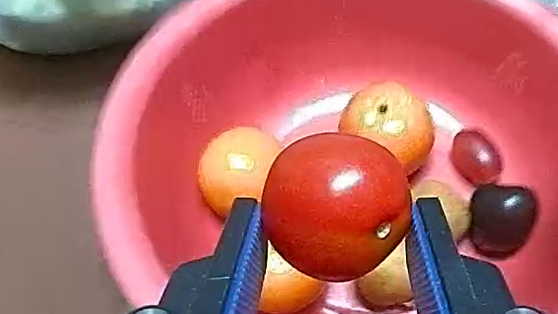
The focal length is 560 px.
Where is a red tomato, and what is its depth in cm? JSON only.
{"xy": [334, 198], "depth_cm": 10.4}
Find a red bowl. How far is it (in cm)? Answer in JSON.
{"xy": [279, 43], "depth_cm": 24.6}
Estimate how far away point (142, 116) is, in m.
0.191
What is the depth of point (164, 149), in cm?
19.7
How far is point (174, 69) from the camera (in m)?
0.210
